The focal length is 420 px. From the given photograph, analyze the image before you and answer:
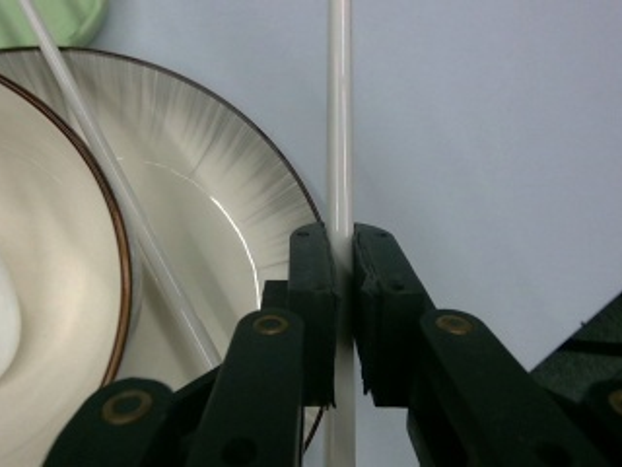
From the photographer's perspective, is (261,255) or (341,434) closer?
(341,434)

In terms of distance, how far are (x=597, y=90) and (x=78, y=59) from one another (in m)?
0.250

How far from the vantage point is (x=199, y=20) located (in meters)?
0.179

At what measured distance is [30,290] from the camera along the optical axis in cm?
14.1

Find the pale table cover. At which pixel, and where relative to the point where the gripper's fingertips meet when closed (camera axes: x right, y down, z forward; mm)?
[516, 127], offset (97, -60, 102)

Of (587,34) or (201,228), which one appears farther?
(587,34)

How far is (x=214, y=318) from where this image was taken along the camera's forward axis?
16.6 cm

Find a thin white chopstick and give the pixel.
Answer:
(339, 117)

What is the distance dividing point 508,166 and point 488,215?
27 mm

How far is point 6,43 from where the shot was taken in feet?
0.519

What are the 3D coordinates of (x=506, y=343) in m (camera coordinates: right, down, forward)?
(0.094, 0.053, 0.205)

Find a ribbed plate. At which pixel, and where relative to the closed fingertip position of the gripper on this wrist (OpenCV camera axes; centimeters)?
(212, 205), offset (-4.5, -1.7, 5.2)

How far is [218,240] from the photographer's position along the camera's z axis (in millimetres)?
165

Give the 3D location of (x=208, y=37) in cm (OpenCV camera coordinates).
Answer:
(-4.4, -8.4, 18.0)

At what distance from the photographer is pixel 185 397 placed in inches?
2.44

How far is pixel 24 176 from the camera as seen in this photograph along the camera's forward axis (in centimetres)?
13.5

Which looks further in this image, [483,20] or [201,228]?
[483,20]

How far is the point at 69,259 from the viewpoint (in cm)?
14.4

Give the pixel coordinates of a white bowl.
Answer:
[16, 242]

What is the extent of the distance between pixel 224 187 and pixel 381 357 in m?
0.106

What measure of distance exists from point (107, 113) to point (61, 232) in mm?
46
